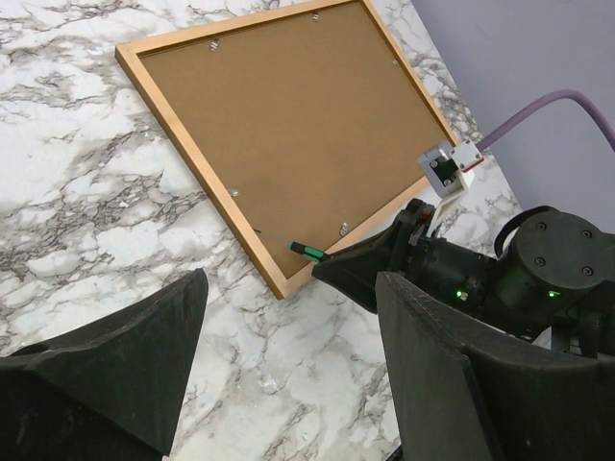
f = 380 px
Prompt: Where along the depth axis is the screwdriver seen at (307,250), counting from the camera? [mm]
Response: 398 mm

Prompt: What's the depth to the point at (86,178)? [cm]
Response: 38 cm

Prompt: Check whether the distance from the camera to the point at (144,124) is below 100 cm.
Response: yes

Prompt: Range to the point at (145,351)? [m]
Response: 0.09 m

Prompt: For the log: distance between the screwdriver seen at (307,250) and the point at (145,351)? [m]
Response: 0.31 m

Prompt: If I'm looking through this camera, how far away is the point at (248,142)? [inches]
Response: 18 in

